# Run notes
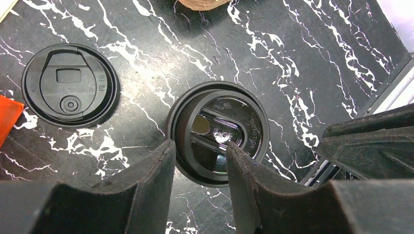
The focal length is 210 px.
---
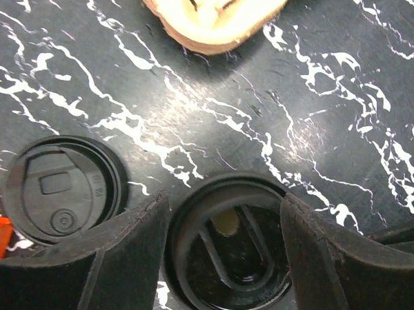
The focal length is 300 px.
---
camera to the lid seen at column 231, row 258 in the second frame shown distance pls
roughly 157 mm
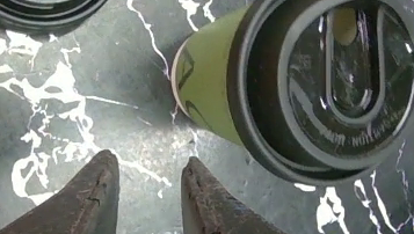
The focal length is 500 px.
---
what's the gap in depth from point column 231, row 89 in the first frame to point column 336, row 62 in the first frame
roughly 171 mm
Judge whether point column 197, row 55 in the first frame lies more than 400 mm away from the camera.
no
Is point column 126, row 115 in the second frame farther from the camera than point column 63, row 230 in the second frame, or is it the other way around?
point column 126, row 115 in the second frame
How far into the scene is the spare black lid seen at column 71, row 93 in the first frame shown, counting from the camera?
roughly 205 mm
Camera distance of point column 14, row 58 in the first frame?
roughly 224 mm
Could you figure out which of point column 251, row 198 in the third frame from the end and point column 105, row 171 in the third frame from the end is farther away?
point column 105, row 171 in the third frame from the end
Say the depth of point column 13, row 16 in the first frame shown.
roughly 223 mm
